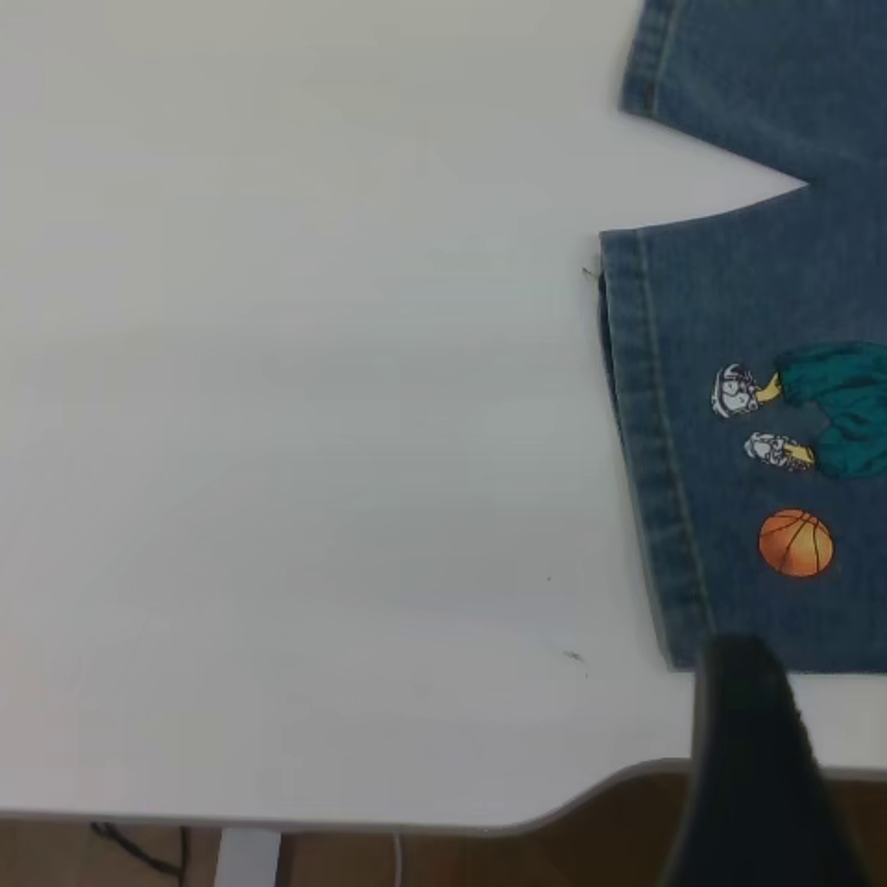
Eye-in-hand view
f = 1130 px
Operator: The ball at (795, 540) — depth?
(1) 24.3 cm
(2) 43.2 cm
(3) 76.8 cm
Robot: (2)
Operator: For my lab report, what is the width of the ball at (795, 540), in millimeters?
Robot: 27 mm.
